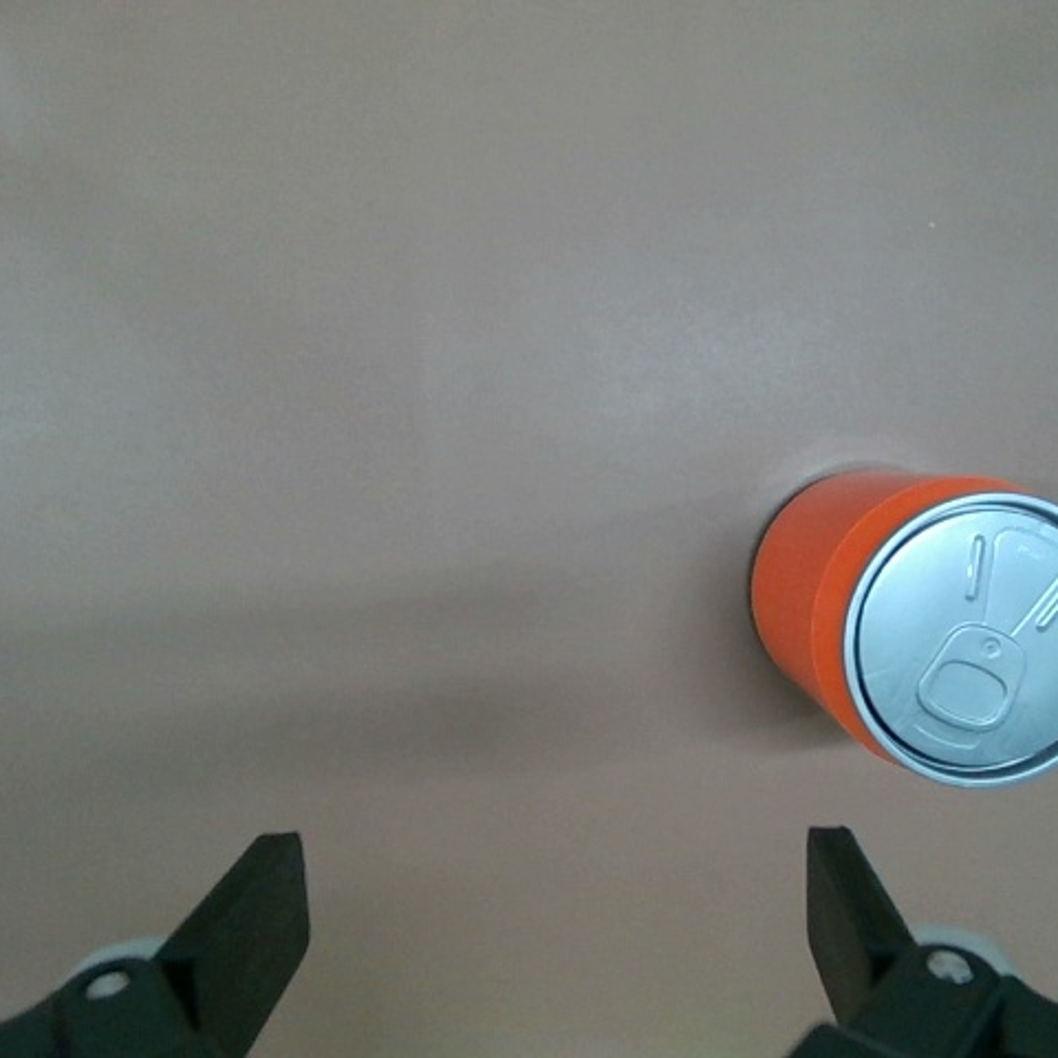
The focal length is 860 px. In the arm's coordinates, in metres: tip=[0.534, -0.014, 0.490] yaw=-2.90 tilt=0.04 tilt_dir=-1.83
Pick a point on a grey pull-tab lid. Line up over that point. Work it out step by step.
Grey pull-tab lid: pixel (988, 640)
Going straight down, the gripper lands at: (580, 562)
Error right in the picture ~ 0.223 m
Error up in the picture ~ -0.024 m
Picture right, in the arm's axes = (cos(yaw), sin(yaw)) = (cos(-2.90), sin(-2.90)) = (-0.971, -0.239)
Picture up, in the arm's axes = (-sin(yaw), cos(yaw)) = (0.239, -0.971)
Move = error right * picture right + error up * picture up = 0.223 * (-0.971, -0.239) + (-0.024) * (0.239, -0.971) = (-0.222, -0.030) m
Goal = tip + move = (0.534, -0.014) + (-0.222, -0.030) = (0.312, -0.044) m
Distance to move = sqrt((-0.222)**2 + (-0.030)**2) = 0.224 m
Already lined up (within 0.02 m)? 0.224 >= 0.02, so no
